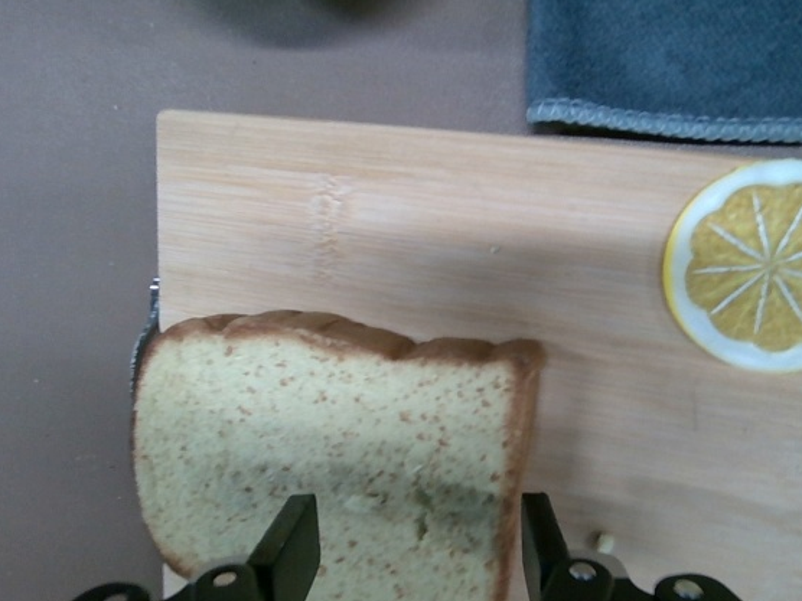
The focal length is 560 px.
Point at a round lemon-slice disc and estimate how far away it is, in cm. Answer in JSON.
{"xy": [781, 271], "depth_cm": 15.2}
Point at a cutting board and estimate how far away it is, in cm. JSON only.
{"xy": [720, 470], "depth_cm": 16.9}
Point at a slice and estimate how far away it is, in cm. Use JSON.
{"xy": [261, 408], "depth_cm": 18.8}
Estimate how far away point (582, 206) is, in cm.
16.5
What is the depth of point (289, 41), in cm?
18.9
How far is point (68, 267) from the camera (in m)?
0.230
